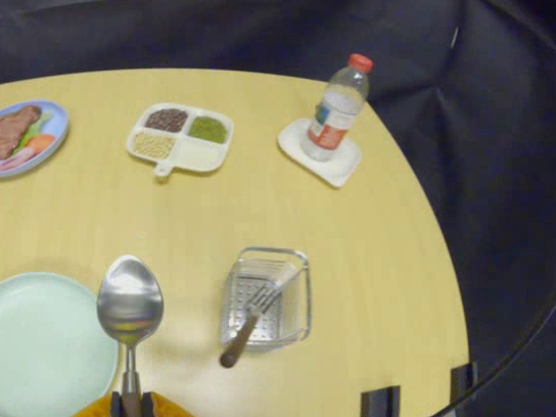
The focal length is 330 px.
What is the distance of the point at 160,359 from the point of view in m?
0.306

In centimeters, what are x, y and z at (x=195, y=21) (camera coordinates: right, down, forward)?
(-14.4, -55.9, 70.8)

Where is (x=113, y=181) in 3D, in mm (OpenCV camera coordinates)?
(-238, -51, 444)

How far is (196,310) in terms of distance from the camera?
1.169 feet

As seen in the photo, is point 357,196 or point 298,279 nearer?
point 298,279

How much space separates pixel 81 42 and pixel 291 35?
0.558 meters

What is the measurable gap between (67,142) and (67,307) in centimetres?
34.4

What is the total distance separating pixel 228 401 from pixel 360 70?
0.515 m

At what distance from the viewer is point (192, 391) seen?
0.294 metres

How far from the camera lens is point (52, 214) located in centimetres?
37.9

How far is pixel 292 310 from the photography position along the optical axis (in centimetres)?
36.8

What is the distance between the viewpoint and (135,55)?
0.738 m

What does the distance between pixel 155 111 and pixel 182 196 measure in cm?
22.6

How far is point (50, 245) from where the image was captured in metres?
0.348

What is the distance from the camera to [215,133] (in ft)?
1.800

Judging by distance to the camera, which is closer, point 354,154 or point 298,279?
point 298,279

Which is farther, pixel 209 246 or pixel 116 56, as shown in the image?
pixel 116 56

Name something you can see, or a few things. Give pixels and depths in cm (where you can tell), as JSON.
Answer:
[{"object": "wire holder", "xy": [267, 296]}, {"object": "spoon", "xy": [130, 304]}, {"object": "wooden table", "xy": [136, 206], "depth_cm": 42.5}]
